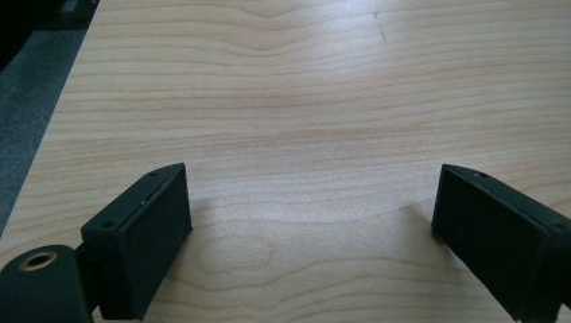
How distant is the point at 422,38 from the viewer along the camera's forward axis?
147mm

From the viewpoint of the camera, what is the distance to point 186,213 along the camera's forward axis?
88mm

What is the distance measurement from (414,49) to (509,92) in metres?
0.05

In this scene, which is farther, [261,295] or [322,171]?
[322,171]

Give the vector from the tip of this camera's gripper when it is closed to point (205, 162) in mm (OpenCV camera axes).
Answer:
(-41, -7, 1)

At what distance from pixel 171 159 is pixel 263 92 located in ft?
0.16

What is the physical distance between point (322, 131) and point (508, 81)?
0.09m

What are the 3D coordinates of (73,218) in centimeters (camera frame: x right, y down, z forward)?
(-7.6, 2.0, 10.4)

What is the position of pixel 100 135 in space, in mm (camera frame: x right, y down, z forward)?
(-77, -11, 120)

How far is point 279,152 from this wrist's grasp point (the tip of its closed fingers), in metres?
0.02

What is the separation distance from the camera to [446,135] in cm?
12.1

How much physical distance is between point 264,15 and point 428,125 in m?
0.10

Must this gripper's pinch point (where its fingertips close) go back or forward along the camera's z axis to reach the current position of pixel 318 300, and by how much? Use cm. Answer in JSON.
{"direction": "back", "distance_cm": 2.2}

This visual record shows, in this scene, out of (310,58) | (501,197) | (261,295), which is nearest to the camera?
(501,197)

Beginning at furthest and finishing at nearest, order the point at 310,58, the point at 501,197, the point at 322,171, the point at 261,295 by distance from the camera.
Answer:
the point at 310,58, the point at 322,171, the point at 261,295, the point at 501,197

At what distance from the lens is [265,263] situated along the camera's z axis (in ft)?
0.32

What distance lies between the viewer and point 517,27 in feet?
0.49

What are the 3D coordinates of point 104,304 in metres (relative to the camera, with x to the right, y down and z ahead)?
(-0.038, 0.030, 0.061)

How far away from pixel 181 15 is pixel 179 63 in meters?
0.04

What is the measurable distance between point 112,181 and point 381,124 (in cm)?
11.0

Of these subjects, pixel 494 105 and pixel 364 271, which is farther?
pixel 494 105

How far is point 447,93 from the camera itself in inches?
5.16

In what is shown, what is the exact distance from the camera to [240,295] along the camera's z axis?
0.304 feet

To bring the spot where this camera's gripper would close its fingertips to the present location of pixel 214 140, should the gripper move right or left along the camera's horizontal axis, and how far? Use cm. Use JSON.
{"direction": "left", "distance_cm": 3.8}

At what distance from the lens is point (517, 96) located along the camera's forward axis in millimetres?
130

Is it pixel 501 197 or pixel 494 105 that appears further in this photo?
pixel 494 105

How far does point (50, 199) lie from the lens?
0.11 meters
